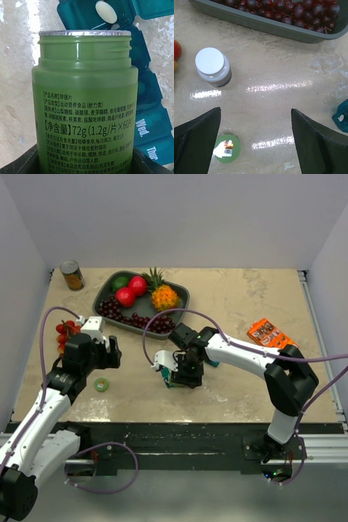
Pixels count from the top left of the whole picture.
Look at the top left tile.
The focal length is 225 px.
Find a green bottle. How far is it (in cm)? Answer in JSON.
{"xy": [86, 133], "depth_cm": 9.2}
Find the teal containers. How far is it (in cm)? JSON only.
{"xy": [152, 141], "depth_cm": 17.2}
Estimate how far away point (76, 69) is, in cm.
8.6
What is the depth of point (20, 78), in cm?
17.1
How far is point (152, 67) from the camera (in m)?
0.163
